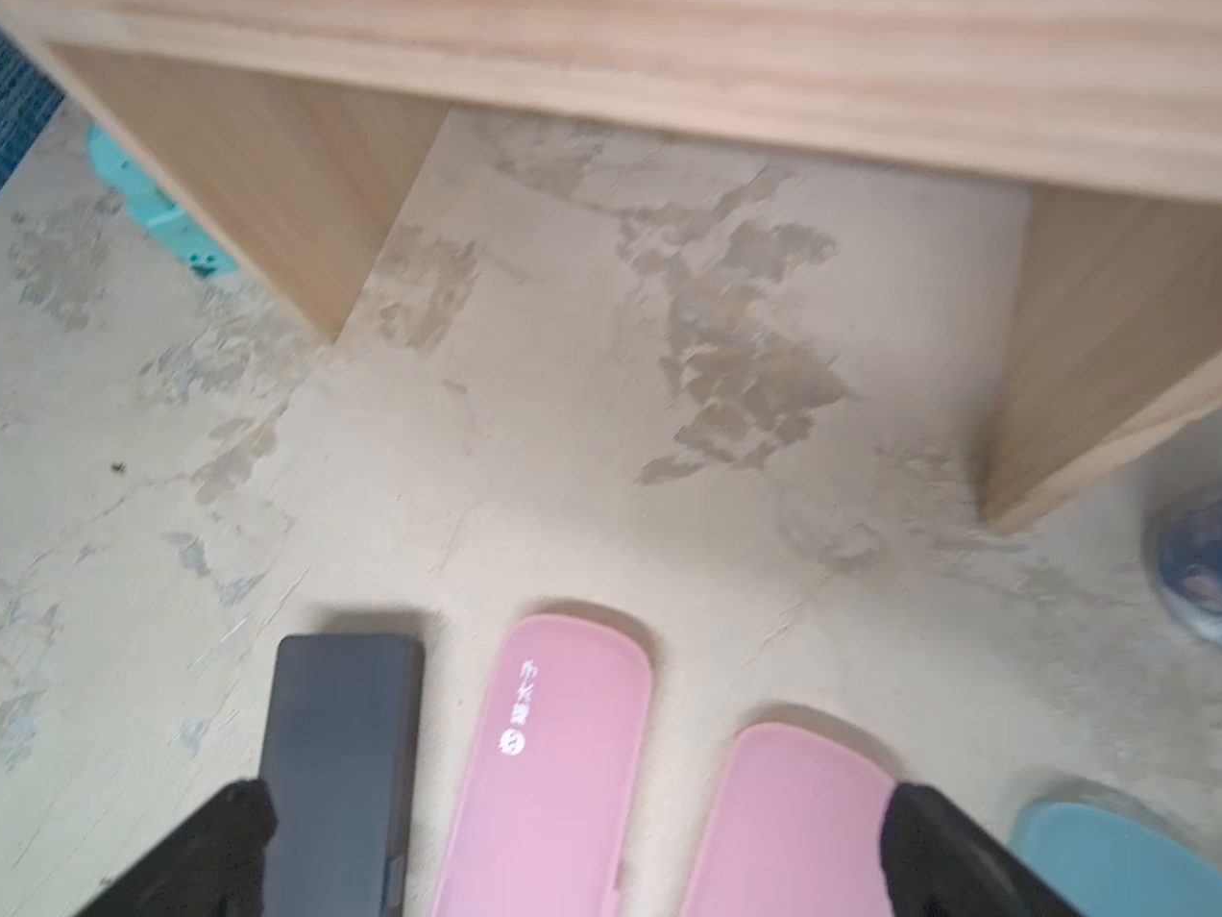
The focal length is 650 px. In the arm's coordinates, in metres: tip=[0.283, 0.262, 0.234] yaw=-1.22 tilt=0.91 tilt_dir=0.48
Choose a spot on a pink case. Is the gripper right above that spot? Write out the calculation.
Pink case: pixel (525, 898)
Spot straight below the gripper: (658, 799)
Error right in the picture ≈ -0.057 m
Error up in the picture ≈ -0.036 m
Picture right, in the arm's axes = (cos(yaw), sin(yaw)) = (cos(-1.22), sin(-1.22)) = (0.344, -0.939)
Picture up, in the arm's axes = (-sin(yaw), cos(yaw)) = (0.939, 0.344)
Move = error right · picture right + error up · picture up = -0.057 · (0.344, -0.939) + (-0.036) · (0.939, 0.344) = (-0.053, 0.041) m
New position = tip + move = (0.283, 0.262) + (-0.053, 0.041) = (0.230, 0.303) m
Length of the move = √((-0.053)² + 0.041²) = 0.067 m
Lined up (within 0.02 m)? 0.067 ≥ 0.02, so no
